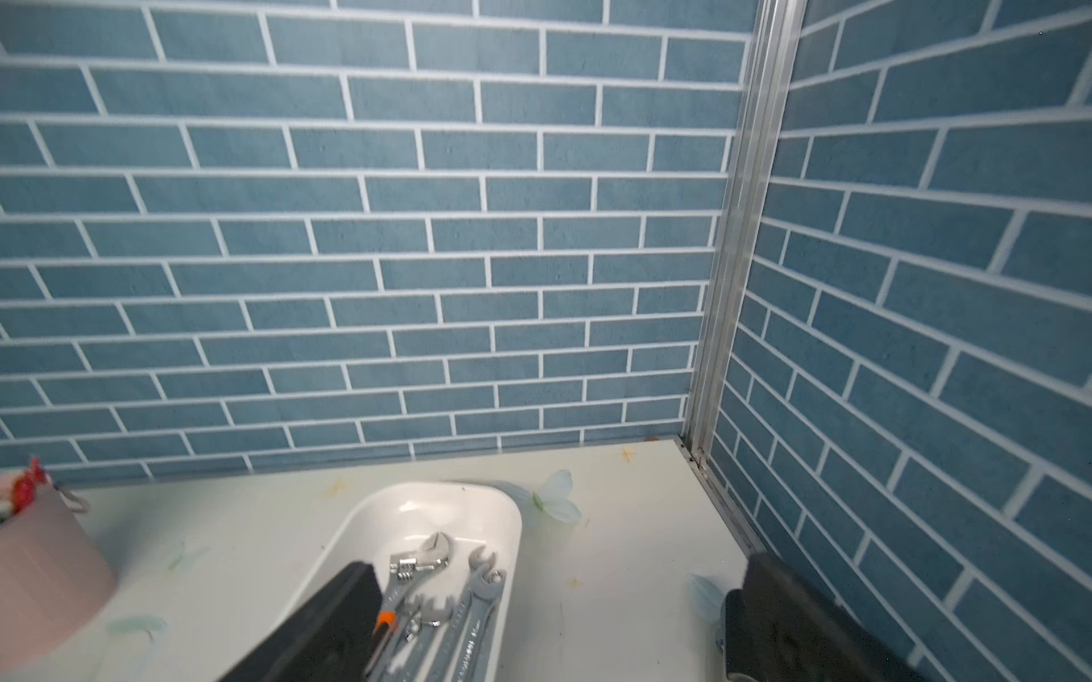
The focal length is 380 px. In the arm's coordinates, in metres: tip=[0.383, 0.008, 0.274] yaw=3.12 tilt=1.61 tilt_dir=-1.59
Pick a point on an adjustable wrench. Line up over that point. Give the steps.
Adjustable wrench: pixel (434, 549)
Where the gripper would land: below the picture
Gap right in the picture: about -0.123 m
Gap up in the picture: about 0.218 m
Picture right, in the arm's axes = (cos(yaw), sin(yaw)) = (cos(3.12), sin(3.12)) = (-1.000, 0.022)
Picture up, in the arm's axes = (-sin(yaw), cos(yaw)) = (-0.022, -1.000)
Move = gap right * picture right + gap up * picture up = -0.123 * (-1.000, 0.022) + 0.218 * (-0.022, -1.000) = (0.118, -0.221) m
Goal = tip + move = (0.383, 0.008) + (0.118, -0.221) = (0.501, -0.213) m
Distance to move = sqrt(0.118^2 + (-0.221)^2) = 0.251 m
Lined up already (within 0.02 m)? 0.251 >= 0.02, so no
